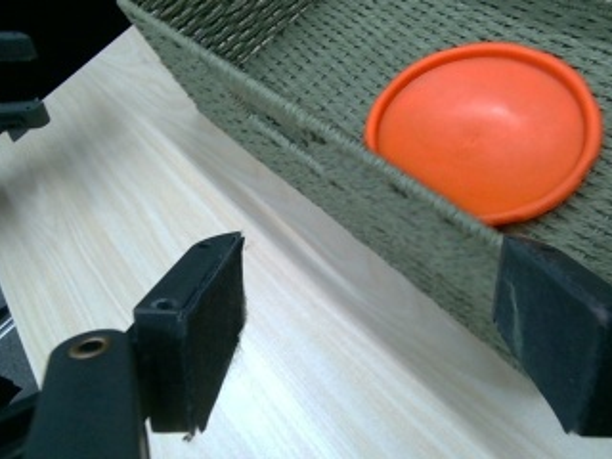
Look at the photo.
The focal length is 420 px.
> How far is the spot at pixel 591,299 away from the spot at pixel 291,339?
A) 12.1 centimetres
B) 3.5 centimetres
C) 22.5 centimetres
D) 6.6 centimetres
C
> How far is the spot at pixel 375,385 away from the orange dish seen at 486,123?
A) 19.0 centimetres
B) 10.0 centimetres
A
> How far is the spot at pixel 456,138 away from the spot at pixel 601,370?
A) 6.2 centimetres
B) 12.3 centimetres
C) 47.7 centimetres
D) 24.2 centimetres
D
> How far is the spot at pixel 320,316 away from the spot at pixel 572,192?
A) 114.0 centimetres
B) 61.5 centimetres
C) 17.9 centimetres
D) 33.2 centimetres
C
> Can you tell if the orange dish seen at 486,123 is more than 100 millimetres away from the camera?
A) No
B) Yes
B
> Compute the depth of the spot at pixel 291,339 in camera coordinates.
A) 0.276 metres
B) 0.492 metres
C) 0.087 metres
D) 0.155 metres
A
